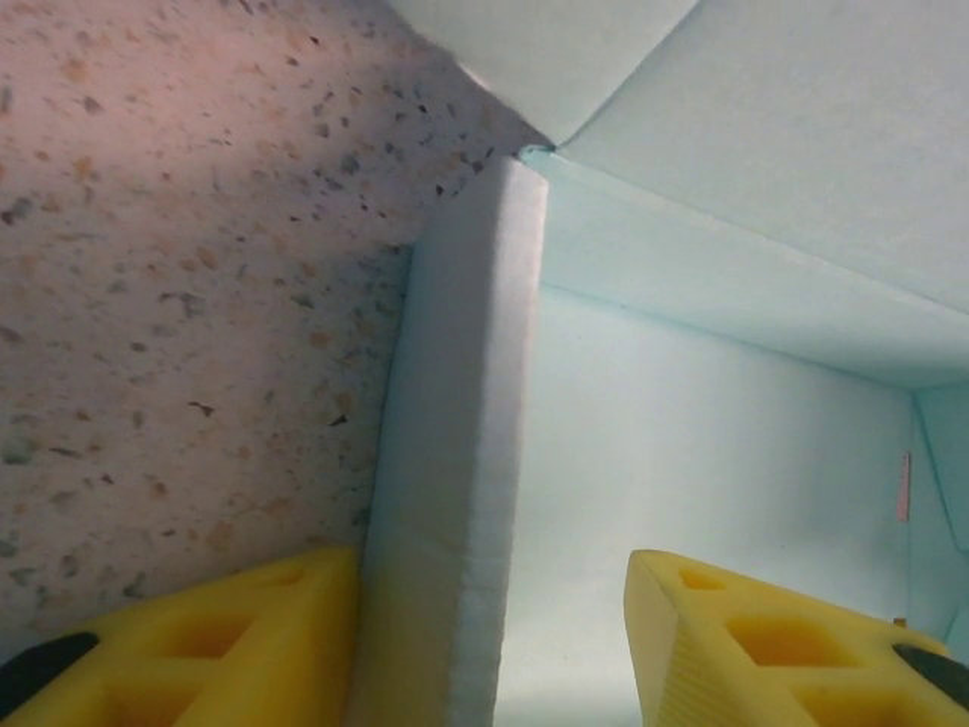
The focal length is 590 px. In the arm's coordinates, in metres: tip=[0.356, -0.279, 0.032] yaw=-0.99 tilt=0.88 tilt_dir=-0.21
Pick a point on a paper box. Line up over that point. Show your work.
Paper box: pixel (685, 336)
Spot straight below the gripper: (421, 556)
Error right in the picture ~ 0.083 m
Error up in the picture ~ 0.048 m
Picture right, in the arm's axes = (cos(yaw), sin(yaw)) = (cos(-0.99), sin(-0.99)) = (0.549, -0.836)
Picture up, in the arm's axes = (-sin(yaw), cos(yaw)) = (0.836, 0.549)
Move = error right * picture right + error up * picture up = 0.083 * (0.549, -0.836) + 0.048 * (0.836, 0.549) = (0.086, -0.043) m
Target = tip + move = (0.356, -0.279) + (0.086, -0.043) = (0.442, -0.322) m
Distance to move = sqrt(0.086**2 + (-0.043)**2) = 0.096 m
Lined up to begin with (within 0.02 m)? 0.096 >= 0.02, so no
